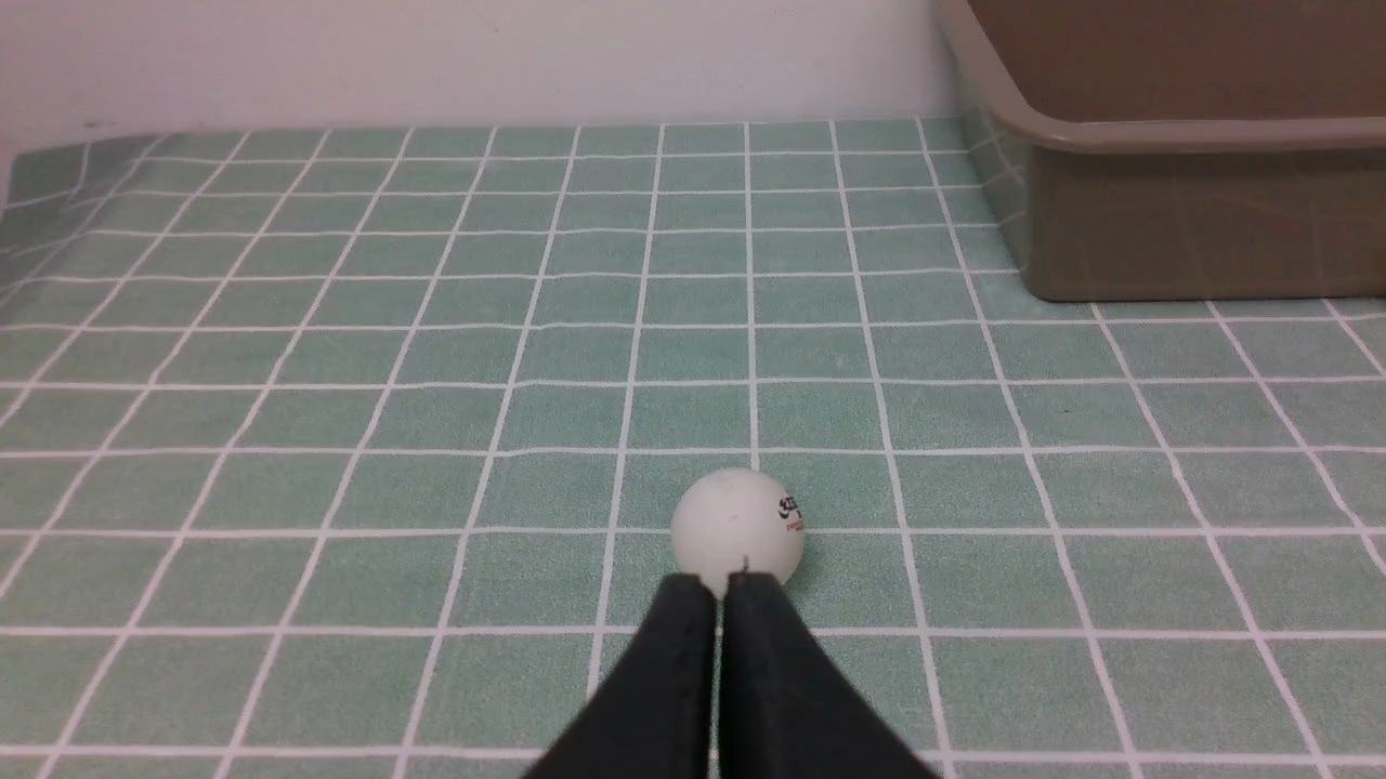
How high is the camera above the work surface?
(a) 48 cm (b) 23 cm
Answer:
b
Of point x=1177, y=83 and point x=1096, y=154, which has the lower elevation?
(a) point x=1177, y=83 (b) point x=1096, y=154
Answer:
a
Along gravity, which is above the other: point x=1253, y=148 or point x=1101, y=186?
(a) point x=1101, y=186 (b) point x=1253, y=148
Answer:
b
